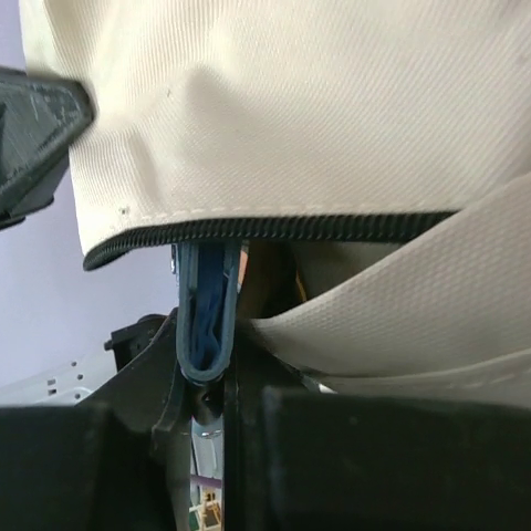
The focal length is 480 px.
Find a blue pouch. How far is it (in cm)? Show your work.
Position in the image: (205, 310)
Edge pixels: (178, 313), (236, 313)
Size in the image = 236 − 178 = 58 px
True size ≈ 1.3 cm
Depth = focal length × true size / size in the image = 480 × 1.3 / 58 = 10.8 cm
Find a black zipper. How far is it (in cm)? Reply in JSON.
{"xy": [262, 227], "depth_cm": 10.4}
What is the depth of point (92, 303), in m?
0.764
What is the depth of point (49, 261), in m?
0.724
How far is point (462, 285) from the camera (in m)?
0.091
